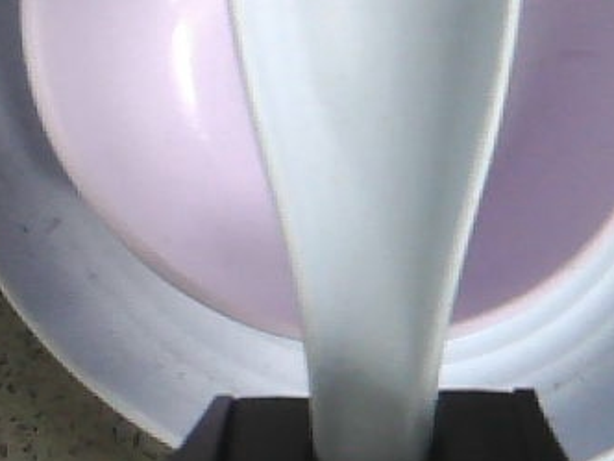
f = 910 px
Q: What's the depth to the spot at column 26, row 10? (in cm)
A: 19.0 centimeters
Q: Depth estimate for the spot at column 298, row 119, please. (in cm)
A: 11.3 centimeters
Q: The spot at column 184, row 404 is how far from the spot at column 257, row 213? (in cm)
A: 4.7 centimeters
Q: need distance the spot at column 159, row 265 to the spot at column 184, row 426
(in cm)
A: 4.8 centimeters
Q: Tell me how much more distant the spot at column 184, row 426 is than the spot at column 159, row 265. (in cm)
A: 2.9 centimeters
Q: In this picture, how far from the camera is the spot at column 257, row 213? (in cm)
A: 21.4 centimeters
